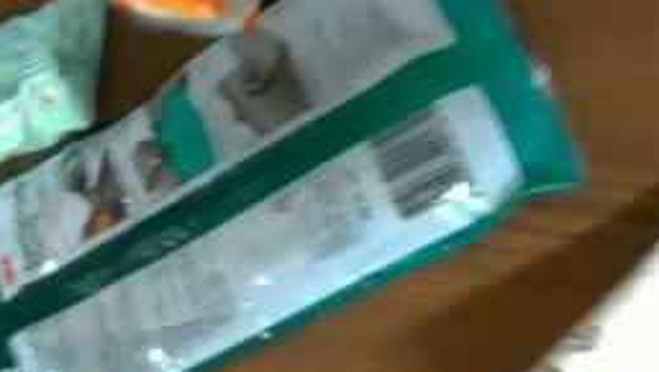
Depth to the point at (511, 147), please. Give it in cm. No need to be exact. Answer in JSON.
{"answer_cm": 31}

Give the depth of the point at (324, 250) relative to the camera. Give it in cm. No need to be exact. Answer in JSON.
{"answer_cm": 33}

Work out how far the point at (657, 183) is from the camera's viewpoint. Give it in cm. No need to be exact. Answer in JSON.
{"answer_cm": 30}

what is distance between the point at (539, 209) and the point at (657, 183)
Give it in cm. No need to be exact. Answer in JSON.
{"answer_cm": 4}

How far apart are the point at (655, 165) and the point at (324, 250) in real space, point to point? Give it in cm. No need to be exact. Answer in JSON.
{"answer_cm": 12}

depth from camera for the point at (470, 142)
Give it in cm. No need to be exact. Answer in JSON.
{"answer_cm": 31}

